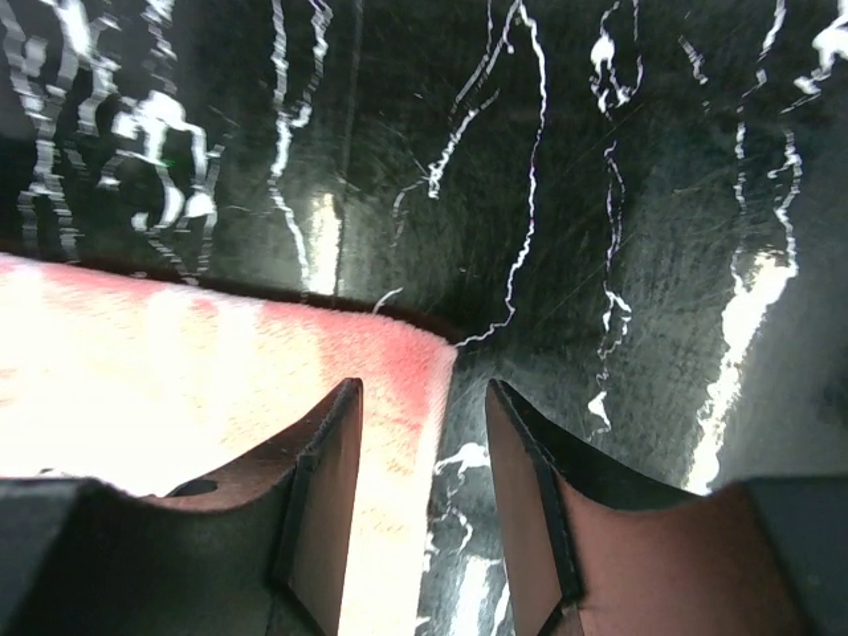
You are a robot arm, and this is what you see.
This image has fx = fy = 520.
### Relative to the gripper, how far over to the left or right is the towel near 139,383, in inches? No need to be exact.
Left by 4 inches

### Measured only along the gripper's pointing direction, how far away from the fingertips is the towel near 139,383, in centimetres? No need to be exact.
2 centimetres

